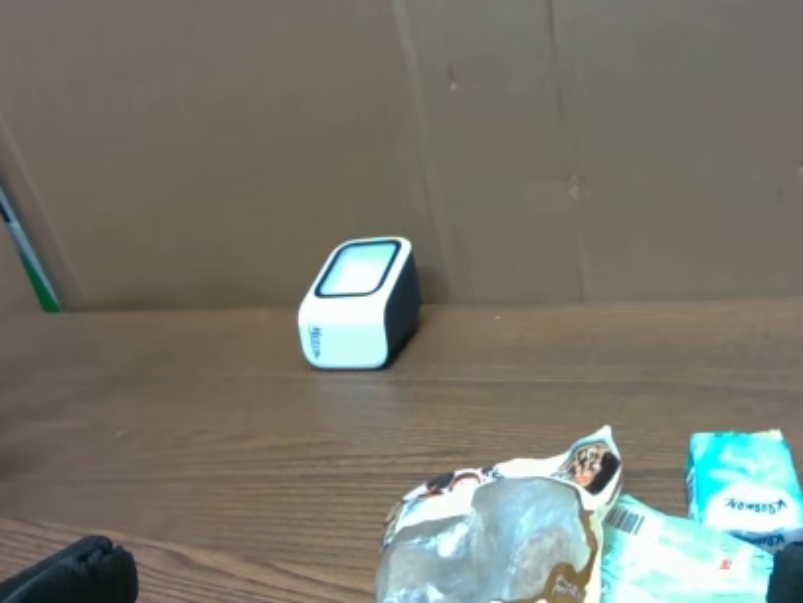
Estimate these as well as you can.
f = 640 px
Taken left-right from the claw, the teal packet located at x=687, y=576 is located 0.100 metres to the right.
The approach depth from the fingertips to the teal packet located at x=687, y=576 is about 0.146 metres.
